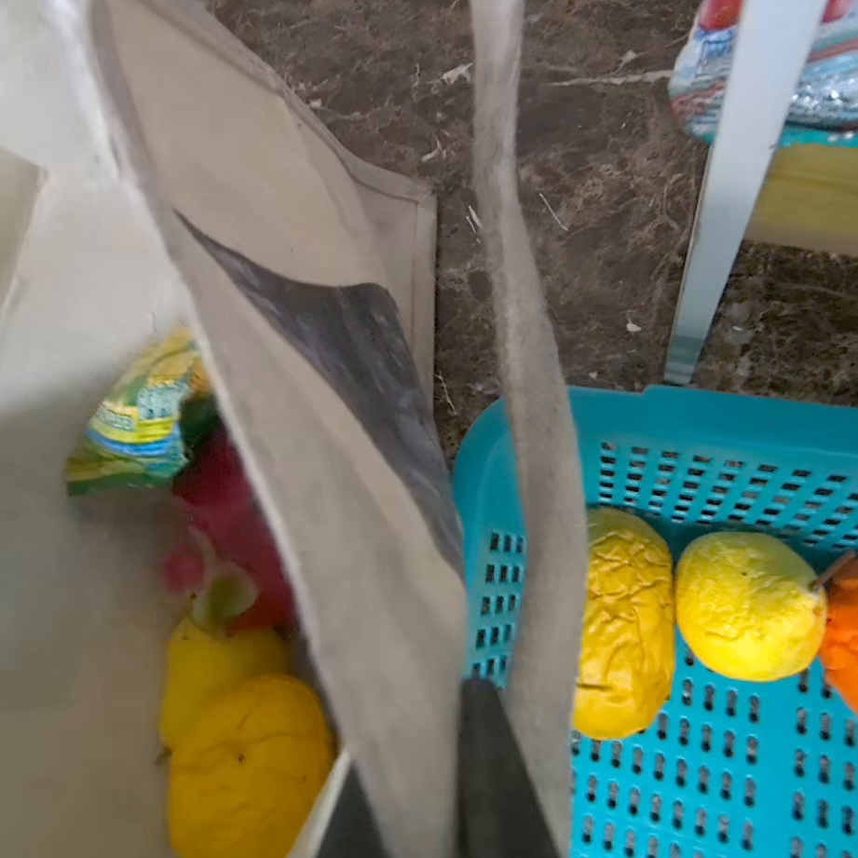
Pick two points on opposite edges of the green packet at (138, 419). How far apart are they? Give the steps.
Actual size ≈ 4.1 cm
Edge pixels: (106, 395), (189, 458)
Size in pixels = √((189 − 106)² + (458 − 395)²) = 104 px
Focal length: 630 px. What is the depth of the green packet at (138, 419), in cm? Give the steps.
Distance from the camera = focal length × actual size ÷ size in pixels = 630 × 4.1 ÷ 104 = 24.8 cm
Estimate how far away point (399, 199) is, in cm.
37.6
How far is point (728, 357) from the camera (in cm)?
31.2
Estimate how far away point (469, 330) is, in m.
0.350
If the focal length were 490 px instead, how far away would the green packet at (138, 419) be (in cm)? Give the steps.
Distance from the camera = focal length × actual size ÷ size in pixels = 490 × 4.1 ÷ 104 = 19.3 cm
